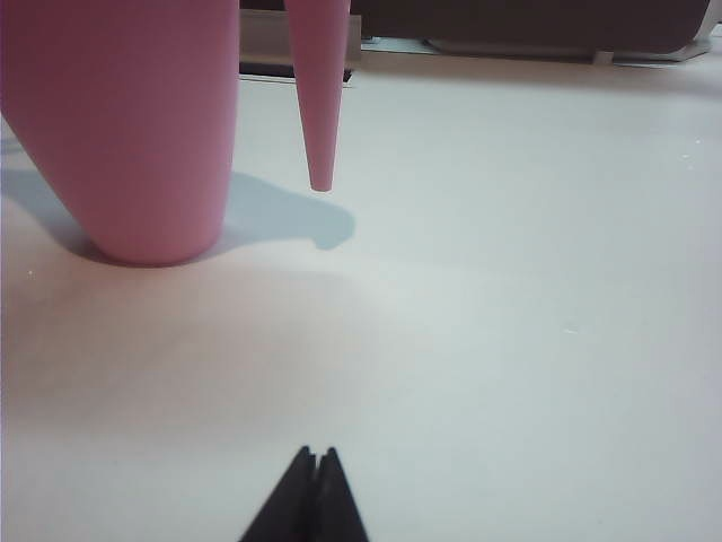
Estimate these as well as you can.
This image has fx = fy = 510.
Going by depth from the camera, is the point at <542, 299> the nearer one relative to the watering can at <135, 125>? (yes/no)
No
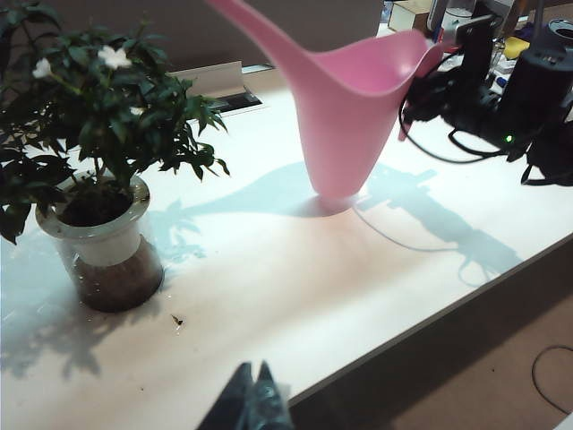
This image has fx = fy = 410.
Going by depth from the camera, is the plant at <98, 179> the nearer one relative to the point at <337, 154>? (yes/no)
Yes
